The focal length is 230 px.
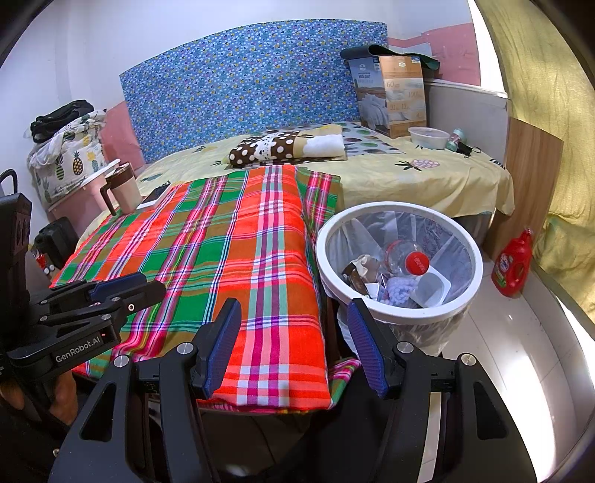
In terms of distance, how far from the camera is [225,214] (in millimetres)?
411

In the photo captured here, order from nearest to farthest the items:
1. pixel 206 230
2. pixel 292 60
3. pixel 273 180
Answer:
pixel 206 230 < pixel 273 180 < pixel 292 60

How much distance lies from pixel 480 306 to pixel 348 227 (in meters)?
0.773

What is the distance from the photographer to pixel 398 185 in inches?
25.49

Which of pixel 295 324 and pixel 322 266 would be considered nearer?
pixel 295 324

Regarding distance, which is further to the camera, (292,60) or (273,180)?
(292,60)

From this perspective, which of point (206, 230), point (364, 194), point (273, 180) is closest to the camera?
point (206, 230)

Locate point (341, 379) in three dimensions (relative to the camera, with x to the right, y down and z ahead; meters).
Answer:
(0.055, 0.144, 0.215)

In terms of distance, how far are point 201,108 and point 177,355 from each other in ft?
5.412

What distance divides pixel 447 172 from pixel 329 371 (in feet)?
2.540

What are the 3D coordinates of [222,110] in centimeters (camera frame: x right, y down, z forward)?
(-46.0, -91.6, 130.0)

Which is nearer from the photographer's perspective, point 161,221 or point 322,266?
point 322,266

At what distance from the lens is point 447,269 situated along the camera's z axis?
0.314m

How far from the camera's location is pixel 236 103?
128.2 cm

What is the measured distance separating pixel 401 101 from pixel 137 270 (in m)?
1.364

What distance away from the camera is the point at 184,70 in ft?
3.519

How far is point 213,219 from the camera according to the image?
40.8 centimetres

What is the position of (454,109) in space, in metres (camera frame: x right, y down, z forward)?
(0.871, -0.729, 0.818)

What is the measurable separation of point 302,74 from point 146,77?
1.108m

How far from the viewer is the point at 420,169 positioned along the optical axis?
680 mm

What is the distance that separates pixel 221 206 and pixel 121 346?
326 millimetres

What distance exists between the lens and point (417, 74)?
852 mm

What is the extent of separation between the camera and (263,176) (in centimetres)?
53.5
